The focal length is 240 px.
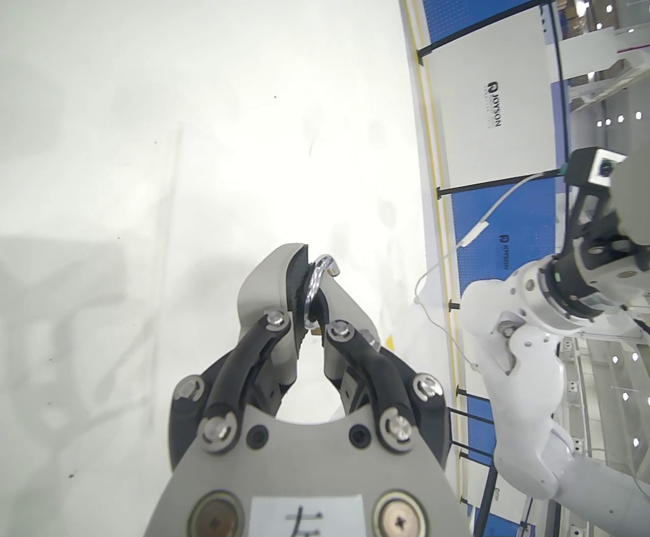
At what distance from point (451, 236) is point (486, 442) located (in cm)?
310.8

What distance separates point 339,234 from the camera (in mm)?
292

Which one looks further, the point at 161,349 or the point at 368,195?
the point at 368,195

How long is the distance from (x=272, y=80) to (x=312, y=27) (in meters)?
0.098

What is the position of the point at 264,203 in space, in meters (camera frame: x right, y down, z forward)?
(-0.044, -0.056, 0.207)

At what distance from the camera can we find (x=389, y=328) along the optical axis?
41.8 cm

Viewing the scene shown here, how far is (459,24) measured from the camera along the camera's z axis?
2.053 m

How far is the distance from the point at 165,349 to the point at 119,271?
0.056 m

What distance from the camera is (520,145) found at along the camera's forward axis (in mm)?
2139

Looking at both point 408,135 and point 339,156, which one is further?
point 408,135

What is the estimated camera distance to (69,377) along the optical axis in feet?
0.387

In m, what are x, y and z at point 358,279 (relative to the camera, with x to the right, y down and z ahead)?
(0.058, 0.014, 0.329)

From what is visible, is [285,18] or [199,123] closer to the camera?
[199,123]

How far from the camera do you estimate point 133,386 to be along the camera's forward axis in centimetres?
14.1

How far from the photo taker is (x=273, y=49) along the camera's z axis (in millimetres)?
205

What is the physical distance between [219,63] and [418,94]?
296.8 centimetres

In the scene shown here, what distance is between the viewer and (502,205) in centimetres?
239.2

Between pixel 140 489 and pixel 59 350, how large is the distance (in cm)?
10.7

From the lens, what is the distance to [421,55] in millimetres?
2333

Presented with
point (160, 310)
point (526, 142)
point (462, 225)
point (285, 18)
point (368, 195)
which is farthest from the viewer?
point (462, 225)

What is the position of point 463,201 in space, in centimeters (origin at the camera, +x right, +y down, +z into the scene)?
(163.9, -74.4, 263.0)

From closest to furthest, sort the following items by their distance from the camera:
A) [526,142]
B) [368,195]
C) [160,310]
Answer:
[160,310] < [368,195] < [526,142]

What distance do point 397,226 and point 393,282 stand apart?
0.324ft
